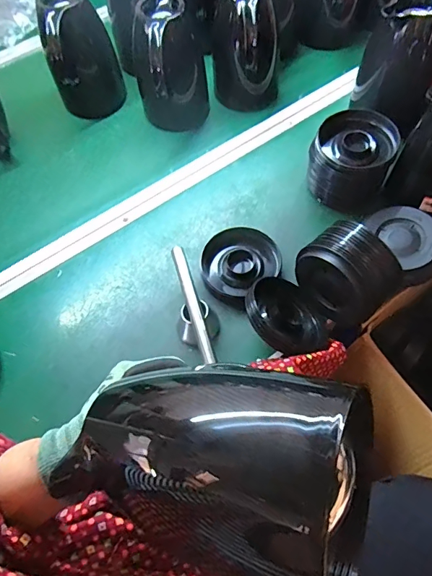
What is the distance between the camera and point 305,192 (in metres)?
0.708

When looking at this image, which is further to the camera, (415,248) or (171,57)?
(171,57)

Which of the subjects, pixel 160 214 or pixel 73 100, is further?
pixel 73 100

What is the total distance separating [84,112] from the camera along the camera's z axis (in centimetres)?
82.4

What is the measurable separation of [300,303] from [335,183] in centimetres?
22.0

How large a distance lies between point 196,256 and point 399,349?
412 millimetres

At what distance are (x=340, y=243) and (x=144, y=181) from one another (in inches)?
15.43

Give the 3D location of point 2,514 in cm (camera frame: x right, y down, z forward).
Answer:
(-15.3, 16.2, 30.7)

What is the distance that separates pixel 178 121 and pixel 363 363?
0.561 metres

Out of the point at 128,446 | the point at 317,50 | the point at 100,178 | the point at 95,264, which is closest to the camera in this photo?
the point at 128,446

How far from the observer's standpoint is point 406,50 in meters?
0.654

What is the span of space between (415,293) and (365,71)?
40.8cm

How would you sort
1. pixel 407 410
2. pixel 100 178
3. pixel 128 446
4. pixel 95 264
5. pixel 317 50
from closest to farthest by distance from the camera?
pixel 128 446 → pixel 407 410 → pixel 95 264 → pixel 100 178 → pixel 317 50

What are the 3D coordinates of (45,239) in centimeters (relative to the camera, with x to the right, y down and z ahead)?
(-28.1, -8.1, 69.5)

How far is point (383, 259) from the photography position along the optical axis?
54.1cm

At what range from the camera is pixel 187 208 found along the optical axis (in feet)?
2.391

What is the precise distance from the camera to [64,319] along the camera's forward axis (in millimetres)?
637

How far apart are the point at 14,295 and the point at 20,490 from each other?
41.6 cm

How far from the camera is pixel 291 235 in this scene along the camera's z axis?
0.667 metres

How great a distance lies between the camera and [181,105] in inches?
31.21

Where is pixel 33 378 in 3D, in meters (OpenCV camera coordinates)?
(-0.258, 0.127, 0.598)

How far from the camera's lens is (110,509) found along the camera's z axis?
0.411 metres

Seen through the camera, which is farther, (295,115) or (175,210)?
(295,115)
